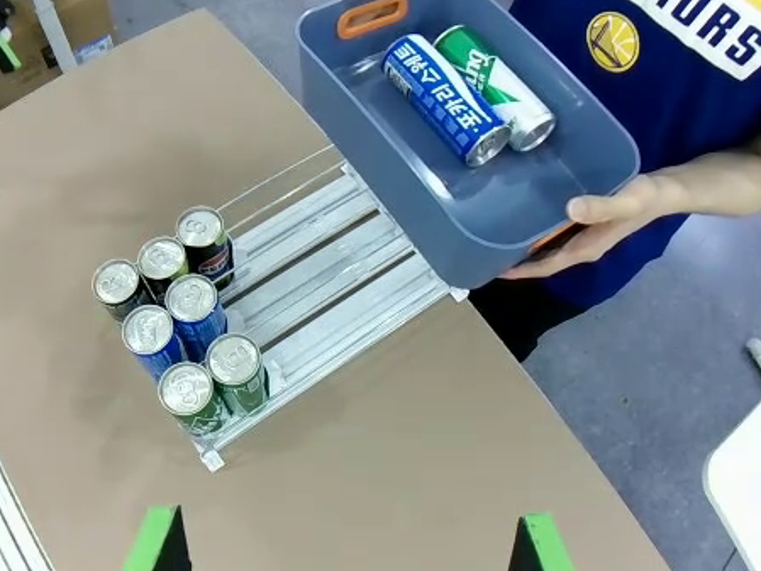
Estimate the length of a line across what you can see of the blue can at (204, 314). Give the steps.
Real span ≈ 5.0 cm
Edge pixels: (175, 325), (223, 308)
Span in pixels = √((223 − 175)² + (325 − 308)²) = 51 px
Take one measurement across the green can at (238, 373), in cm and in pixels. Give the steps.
Real span ≈ 4.6 cm
Edge pixels: (217, 384), (261, 362)
Span in pixels = √((261 − 217)² + (384 − 362)²) = 49 px
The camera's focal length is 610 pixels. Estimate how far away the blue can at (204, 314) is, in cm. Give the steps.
Depth = focal length × real span / span in pixels = 610 × 5.0 / 51 = 59.8 cm
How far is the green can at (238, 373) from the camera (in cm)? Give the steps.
Depth = focal length × real span / span in pixels = 610 × 4.6 / 49 = 57.3 cm
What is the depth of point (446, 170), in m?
0.56
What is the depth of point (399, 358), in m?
0.72
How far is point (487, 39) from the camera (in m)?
0.56
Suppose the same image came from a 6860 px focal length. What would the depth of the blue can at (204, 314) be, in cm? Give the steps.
Depth = focal length × real span / span in pixels = 6860 × 5.0 / 51 = 672.5 cm
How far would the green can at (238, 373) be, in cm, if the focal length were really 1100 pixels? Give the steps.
Depth = focal length × real span / span in pixels = 1100 × 4.6 / 49 = 103.3 cm
